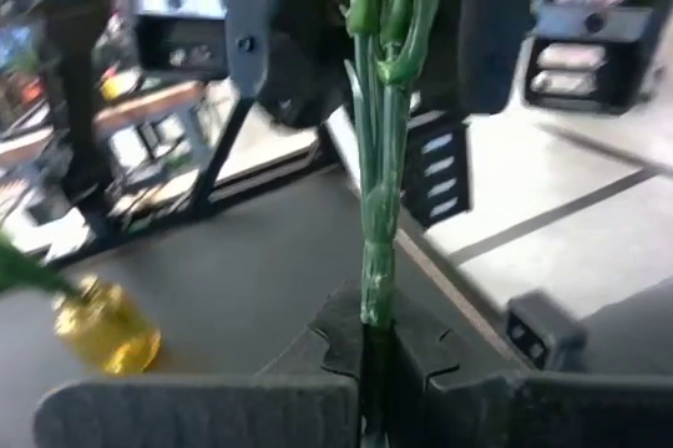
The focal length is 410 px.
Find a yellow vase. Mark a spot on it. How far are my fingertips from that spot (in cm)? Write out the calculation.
Where the fingertips would meet: pixel (370, 298), depth ~ 11.0 cm
Yellow vase: pixel (112, 340), depth ~ 36.5 cm
Ahead = object depth - fingertip depth = 36.5 - 11.0 = 25.5 cm
Right of the fingertips ~ -21.0 cm
Down from the fingertips ~ 8.4 cm
Total distance = sqrt(ahead**2 + right**2 + down**2) = sqrt(25.5**2 + (-21.0)**2 + 8.4**2) = 34.1 cm
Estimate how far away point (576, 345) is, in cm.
25.2
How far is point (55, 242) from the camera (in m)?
0.63
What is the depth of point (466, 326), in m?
0.34
